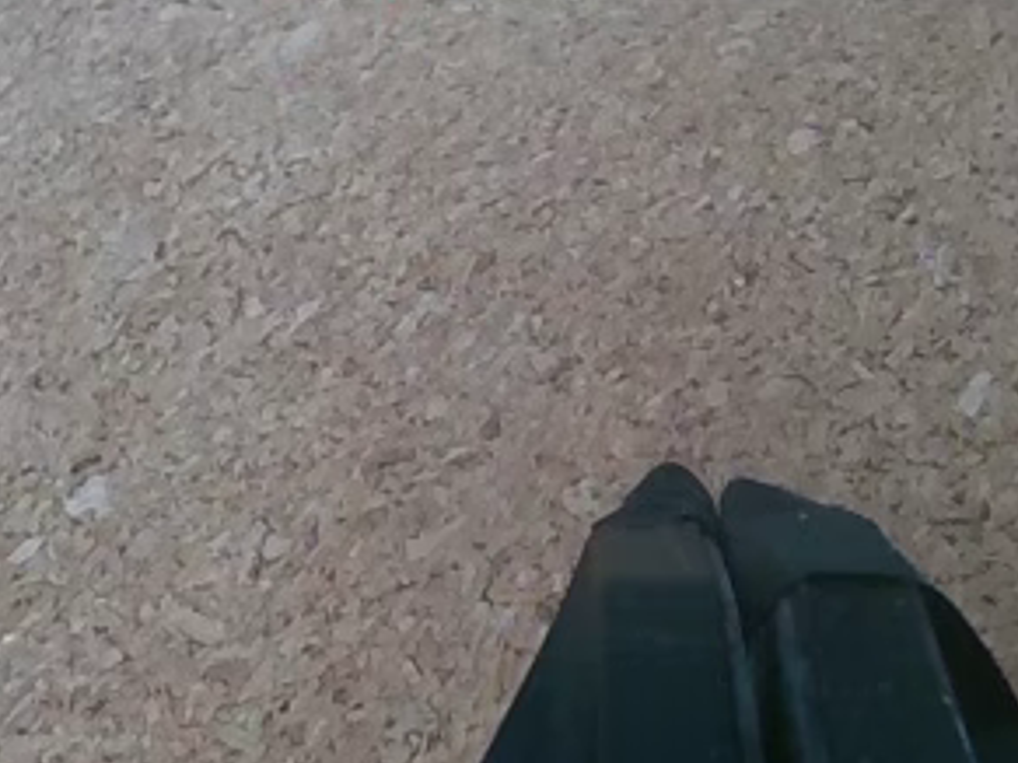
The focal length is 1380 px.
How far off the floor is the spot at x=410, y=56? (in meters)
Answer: 0.000
